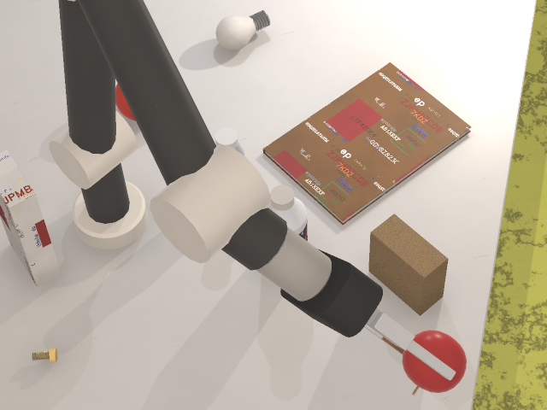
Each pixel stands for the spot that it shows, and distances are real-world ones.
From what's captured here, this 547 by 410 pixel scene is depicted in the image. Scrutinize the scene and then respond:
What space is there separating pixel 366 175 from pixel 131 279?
350 millimetres

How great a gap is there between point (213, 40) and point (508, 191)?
82.1 centimetres

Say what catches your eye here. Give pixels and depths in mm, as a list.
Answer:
- book (366,142): 1724 mm
- bolt (46,355): 1538 mm

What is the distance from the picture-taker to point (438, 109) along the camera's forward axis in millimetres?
1754

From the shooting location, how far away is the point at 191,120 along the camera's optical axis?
1123 mm

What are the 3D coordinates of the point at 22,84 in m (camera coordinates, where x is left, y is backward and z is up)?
(0.371, -1.826, 0.179)

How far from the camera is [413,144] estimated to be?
171.8 cm

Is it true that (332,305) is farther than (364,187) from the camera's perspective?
No

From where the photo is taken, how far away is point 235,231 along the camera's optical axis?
1.11m

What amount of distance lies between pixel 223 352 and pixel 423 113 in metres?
0.47

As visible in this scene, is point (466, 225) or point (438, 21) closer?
point (466, 225)

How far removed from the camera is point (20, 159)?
1.74m

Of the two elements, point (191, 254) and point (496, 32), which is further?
point (496, 32)

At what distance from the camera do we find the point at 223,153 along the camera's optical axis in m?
1.11

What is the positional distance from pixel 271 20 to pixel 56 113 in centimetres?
35.7

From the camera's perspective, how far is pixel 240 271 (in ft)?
5.31

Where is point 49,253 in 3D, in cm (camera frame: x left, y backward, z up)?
(28.7, -157.6, -6.2)

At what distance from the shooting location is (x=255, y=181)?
1.10m
